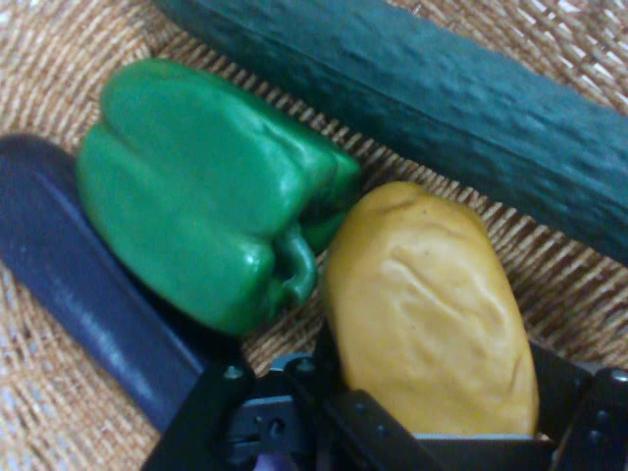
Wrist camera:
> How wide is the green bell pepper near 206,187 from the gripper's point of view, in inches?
~3.1 inches
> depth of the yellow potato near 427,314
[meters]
~0.133 meters
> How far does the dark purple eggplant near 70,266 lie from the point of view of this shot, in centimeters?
~19.2 centimeters
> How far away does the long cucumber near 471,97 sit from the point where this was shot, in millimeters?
~163 millimeters
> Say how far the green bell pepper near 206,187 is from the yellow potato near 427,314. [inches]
~3.0 inches
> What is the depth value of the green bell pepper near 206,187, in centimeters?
~17.2 centimeters
